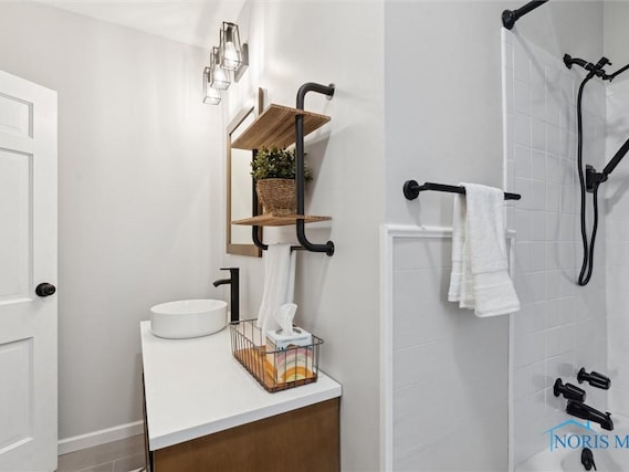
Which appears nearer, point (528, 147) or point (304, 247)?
point (304, 247)

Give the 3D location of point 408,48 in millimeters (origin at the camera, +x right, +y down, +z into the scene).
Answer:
(254, -509, 929)

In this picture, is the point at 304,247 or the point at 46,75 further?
the point at 46,75

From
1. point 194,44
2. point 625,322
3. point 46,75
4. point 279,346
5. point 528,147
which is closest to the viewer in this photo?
point 279,346

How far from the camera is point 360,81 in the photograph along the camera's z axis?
37.9 inches

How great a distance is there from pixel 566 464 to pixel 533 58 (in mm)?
1525

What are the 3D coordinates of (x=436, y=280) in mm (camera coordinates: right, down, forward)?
(347, 127, 980)

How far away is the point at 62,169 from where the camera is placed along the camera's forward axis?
190cm

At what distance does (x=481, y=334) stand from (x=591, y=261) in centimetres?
75

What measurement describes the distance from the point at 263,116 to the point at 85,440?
82.3 inches

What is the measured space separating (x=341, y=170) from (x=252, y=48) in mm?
1145

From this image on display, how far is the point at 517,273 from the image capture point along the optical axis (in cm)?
123

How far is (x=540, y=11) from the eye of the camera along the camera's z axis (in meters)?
1.31

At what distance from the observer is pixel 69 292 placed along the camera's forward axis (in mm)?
1915

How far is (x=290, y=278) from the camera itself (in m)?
1.21

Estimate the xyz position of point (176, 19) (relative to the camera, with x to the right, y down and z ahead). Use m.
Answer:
(-0.81, -1.28, 2.01)

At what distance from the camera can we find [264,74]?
1606 mm

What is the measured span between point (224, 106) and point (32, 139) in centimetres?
107

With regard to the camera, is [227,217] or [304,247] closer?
[304,247]

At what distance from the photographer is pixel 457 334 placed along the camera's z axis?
40.1 inches

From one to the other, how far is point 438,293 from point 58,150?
210 cm

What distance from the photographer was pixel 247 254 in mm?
1817

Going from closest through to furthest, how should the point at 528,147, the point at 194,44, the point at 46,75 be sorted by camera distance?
1. the point at 528,147
2. the point at 46,75
3. the point at 194,44
